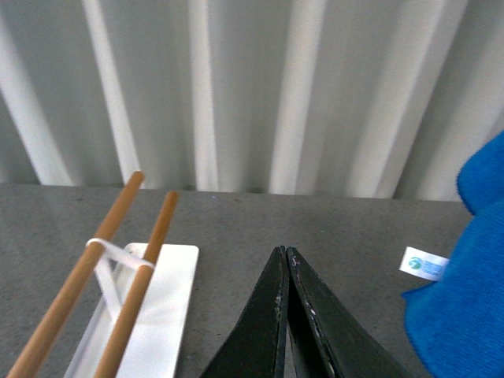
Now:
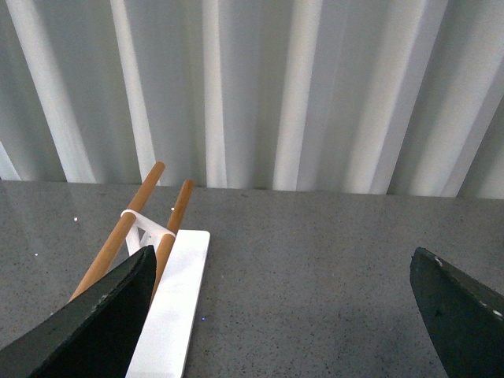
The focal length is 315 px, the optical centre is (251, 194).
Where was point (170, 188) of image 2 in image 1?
[155, 192]
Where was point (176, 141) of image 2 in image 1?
[161, 140]
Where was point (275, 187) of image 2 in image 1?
[271, 190]
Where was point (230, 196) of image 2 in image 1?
[222, 201]
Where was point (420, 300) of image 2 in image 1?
on the gripper
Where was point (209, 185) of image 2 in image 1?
[198, 188]
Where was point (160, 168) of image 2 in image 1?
[138, 180]
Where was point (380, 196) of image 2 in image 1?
[386, 201]
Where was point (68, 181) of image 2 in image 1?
[41, 183]
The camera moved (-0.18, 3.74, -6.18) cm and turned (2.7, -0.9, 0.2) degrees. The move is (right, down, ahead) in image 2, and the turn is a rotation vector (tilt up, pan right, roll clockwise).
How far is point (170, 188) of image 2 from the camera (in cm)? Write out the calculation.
Same point in image 1: (155, 192)
Lens distortion: small
Without the rotation = (155, 192) rotated by (-2.7, 0.9, -0.2) degrees = (160, 207)
Shift in y = 207 - 188 = 19 px
Pixels from centre = 207 - 194 = 13 px
Depth = (focal length × move down - pixels from centre × move ahead) / shift = (315 × 3.74 - 13 × (-6.18)) / 19 = (1178.1 - (-80.34)) / 19 = 1258.44 / 19 = 66.2 cm
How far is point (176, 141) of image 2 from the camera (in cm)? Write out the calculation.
Same point in image 1: (161, 140)
Lens distortion: small
Without the rotation = (161, 140) rotated by (-2.7, 0.9, -0.2) degrees = (167, 156)
Shift in y = 156 - 141 = 15 px
Pixels from centre = 156 - 194 = -38 px
Depth = (focal length × move down - pixels from centre × move ahead) / shift = (315 × 3.74 - (-38) × (-6.18)) / 15 = (1178.1 - 234.84) / 15 = 943.26 / 15 = 62.9 cm
